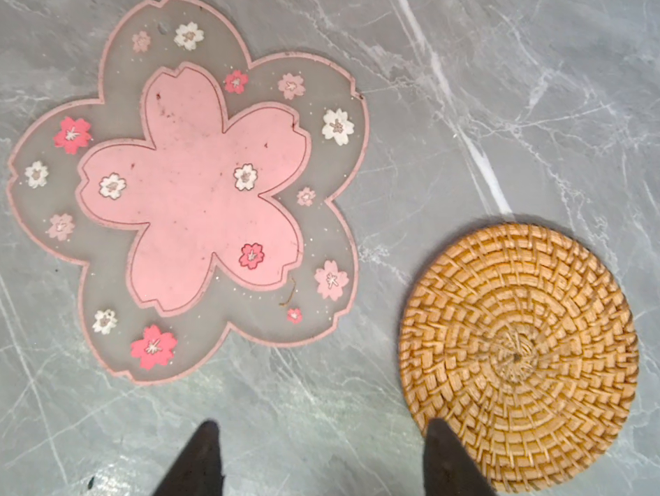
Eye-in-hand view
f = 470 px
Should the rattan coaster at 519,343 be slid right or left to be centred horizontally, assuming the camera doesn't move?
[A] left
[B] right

[A]

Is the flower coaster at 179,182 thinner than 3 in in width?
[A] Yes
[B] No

[B]

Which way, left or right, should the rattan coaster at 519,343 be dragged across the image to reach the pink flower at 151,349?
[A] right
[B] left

[B]

